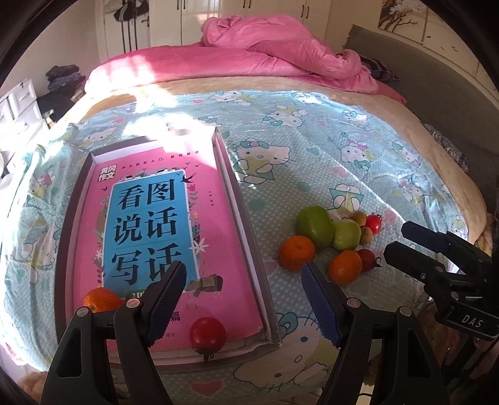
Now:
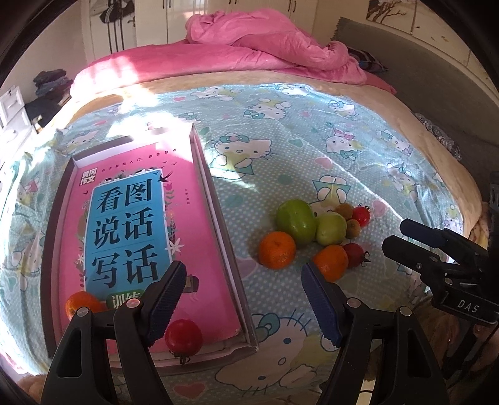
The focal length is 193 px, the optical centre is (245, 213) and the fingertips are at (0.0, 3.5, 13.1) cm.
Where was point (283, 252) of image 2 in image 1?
[303, 255]
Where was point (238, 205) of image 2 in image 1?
[260, 209]
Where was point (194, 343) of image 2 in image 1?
[218, 340]
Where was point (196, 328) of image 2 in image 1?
[220, 326]
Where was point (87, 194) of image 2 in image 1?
[106, 190]
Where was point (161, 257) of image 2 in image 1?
[185, 256]
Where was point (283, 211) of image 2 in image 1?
[303, 217]
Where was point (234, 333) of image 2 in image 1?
[256, 331]
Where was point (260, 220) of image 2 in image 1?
[281, 224]
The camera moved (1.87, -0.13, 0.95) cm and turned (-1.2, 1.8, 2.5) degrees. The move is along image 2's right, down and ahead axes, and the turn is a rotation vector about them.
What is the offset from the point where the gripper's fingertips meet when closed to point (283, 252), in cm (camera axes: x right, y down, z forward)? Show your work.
Same point in image 1: (303, 255)
Lens distortion: too large to triangulate
Estimated depth ≈ 17.2 cm
Right of the camera ≈ 3.5 cm
Down from the camera ≈ 3.6 cm
From the fingertips = (right, down, depth) - fingertips = (3.5, 3.6, 17.2) - (0.0, 3.5, 13.1) = (3.5, 0.1, 4.1) cm
Is that point where the fingertips would close? no
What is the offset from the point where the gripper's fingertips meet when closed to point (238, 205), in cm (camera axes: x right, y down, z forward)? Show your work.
Same point in image 1: (260, 209)
Lens distortion: small
With the camera's turn undone = (260, 209) rotated by (1.2, -1.8, -2.5) degrees = (254, 204)
Disparity in x = 254 - 238 = 16 px
Pixels from centre = 254 - 245 = 9 px
Depth = (focal length × move right - pixels from centre × move ahead) / disparity = (193 × 1.87 - 9 × 0.95) / 16 = (360.91 - 8.55) / 16 = 352.36 / 16 = 22.0 cm
Right of the camera = (x - centre x) × depth / focal length = (238 - 245) × 22.0 / 193 = -0.8 cm
Down from the camera = (y - centre y) × depth / focal length = (205 - 213) × 22.0 / 193 = -0.9 cm
From the fingertips = (right, down, depth) - fingertips = (-0.8, -0.9, 22.0) - (0.0, 3.5, 13.1) = (-0.8, -4.4, 8.9) cm
Is that point where the fingertips would close? no
